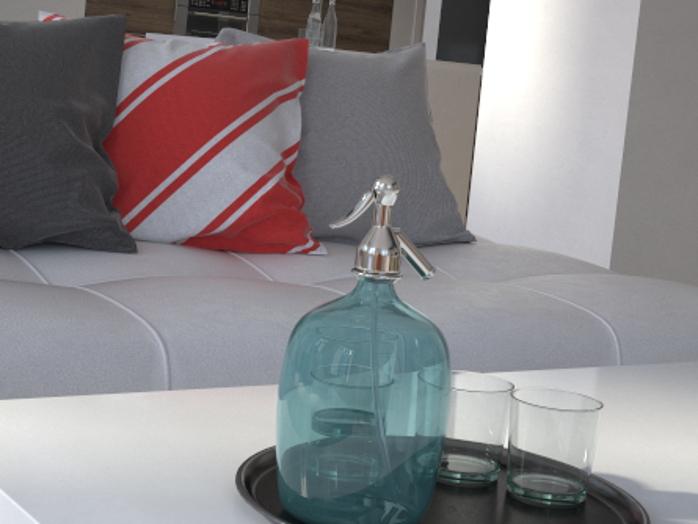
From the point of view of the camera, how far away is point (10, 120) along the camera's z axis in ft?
7.58

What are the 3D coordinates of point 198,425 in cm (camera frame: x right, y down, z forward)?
(-14, 15, 129)

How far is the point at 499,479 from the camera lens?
3.96 feet

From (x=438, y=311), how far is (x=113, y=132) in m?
0.72

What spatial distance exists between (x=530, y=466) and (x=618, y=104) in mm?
3410

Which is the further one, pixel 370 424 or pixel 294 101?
pixel 294 101

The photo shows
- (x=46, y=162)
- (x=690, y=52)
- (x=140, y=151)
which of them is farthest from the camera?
(x=690, y=52)

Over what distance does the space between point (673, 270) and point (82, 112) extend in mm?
2709

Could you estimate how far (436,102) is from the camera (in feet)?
20.2

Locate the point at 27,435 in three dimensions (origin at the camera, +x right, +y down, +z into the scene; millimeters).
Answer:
(-276, 148, 1212)

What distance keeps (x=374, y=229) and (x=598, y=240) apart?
354 cm

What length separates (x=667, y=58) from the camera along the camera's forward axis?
14.5 feet

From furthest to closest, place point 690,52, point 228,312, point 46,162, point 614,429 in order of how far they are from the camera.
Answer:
point 690,52 → point 46,162 → point 228,312 → point 614,429

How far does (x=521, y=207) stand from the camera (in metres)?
4.80

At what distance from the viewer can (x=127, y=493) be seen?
1.08 metres

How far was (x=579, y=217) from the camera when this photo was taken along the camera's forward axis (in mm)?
4560

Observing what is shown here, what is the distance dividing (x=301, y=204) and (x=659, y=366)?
101cm

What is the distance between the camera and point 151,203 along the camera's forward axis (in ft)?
8.14

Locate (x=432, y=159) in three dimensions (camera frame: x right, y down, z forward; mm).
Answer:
(173, -214, 2880)

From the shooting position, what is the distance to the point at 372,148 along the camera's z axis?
2.78 metres

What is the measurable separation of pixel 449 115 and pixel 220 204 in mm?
3782

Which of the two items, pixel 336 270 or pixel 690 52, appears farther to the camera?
pixel 690 52

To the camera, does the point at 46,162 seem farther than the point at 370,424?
Yes
